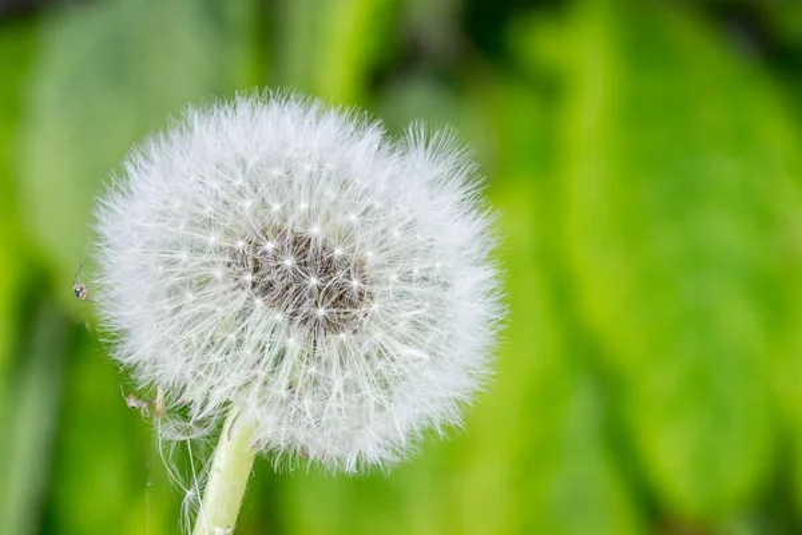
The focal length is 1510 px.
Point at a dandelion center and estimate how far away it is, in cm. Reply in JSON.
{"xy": [304, 278], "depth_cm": 15.2}
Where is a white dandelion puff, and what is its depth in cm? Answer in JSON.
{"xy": [302, 278], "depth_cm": 15.2}
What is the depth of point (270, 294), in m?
0.154
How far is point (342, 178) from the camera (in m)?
0.164
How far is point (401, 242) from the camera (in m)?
0.164
